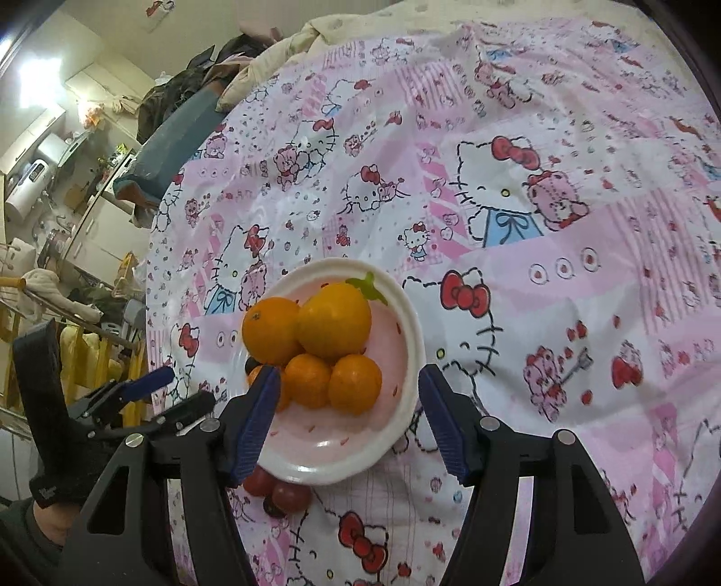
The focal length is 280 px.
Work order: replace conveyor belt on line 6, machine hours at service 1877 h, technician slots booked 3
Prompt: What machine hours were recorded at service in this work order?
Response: The machine hours at service were 1877 h.

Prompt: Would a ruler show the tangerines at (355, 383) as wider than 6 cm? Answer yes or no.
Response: no

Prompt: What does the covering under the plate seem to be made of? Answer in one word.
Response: Fabric

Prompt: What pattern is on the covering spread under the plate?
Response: It is printed with white cartoon cats wearing red bows, along with pink bears and small hearts.

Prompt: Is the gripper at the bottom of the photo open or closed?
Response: It is open.

